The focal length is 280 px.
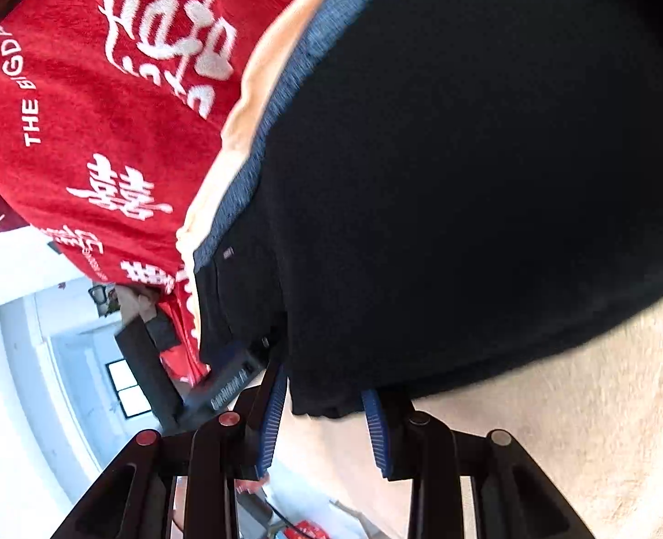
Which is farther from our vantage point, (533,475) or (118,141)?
(118,141)

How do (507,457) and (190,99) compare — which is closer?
(507,457)

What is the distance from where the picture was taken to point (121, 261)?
0.85m

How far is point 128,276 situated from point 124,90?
114.8 cm

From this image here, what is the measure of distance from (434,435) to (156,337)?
1497 millimetres

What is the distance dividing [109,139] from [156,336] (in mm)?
1248

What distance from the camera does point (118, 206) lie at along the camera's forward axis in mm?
396

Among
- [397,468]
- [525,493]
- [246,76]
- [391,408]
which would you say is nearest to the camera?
[525,493]

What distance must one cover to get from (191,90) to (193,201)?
0.843 ft

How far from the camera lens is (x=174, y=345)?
4.103 ft

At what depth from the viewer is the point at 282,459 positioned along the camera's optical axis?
1.039ft

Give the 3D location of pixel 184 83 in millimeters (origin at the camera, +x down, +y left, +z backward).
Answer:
(-157, 118, -173)

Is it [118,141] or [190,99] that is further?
[118,141]

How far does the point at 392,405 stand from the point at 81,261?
1.20m

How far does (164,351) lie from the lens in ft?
4.22

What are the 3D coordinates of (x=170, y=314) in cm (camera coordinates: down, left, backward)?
(20.5, 77.7, -119.3)

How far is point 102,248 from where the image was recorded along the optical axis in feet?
2.15

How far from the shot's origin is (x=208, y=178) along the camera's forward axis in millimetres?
352

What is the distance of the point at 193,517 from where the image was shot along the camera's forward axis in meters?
0.04

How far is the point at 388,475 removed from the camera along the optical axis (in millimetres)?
64

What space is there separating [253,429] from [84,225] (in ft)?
2.14

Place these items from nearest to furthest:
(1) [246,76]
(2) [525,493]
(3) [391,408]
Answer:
(2) [525,493], (3) [391,408], (1) [246,76]

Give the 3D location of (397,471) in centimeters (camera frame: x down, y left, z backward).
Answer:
(5.6, -1.9, -6.3)
